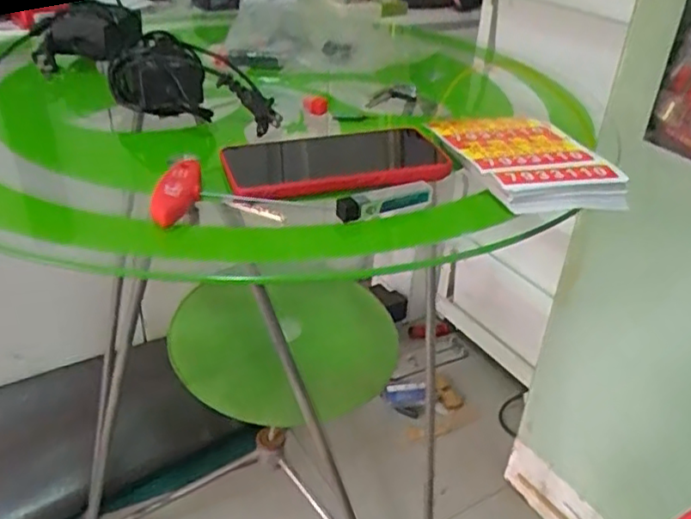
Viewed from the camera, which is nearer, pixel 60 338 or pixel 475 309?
pixel 60 338

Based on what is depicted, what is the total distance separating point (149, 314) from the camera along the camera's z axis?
3.998 ft

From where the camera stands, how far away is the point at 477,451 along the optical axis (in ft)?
3.675

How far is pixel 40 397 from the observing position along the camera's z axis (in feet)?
3.612

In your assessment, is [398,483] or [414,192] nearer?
[414,192]

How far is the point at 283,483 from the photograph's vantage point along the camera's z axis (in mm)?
952

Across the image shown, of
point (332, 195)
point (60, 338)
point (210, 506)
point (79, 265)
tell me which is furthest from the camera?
point (60, 338)

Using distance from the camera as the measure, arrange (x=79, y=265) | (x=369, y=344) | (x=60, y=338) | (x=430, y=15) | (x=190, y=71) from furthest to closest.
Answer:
(x=430, y=15) → (x=60, y=338) → (x=369, y=344) → (x=190, y=71) → (x=79, y=265)

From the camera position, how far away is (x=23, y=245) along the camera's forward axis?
374 millimetres

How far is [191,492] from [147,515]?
0.069m

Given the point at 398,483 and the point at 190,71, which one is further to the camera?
the point at 398,483

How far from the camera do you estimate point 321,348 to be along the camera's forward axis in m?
0.834

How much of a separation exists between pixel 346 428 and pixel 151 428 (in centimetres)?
31.5

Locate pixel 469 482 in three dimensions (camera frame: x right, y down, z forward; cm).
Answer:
(20.1, 36.1, 105.3)

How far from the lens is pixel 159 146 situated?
1.909ft

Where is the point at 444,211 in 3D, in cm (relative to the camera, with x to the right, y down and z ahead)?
(7.1, -3.4, 46.8)

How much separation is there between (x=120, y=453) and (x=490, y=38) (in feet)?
3.033

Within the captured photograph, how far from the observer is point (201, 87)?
64.0cm

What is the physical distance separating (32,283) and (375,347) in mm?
502

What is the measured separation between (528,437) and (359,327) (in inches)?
13.61

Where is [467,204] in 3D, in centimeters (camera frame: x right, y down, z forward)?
(8.8, -4.0, 47.3)

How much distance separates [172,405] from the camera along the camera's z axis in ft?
3.474

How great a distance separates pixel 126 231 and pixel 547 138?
0.331m
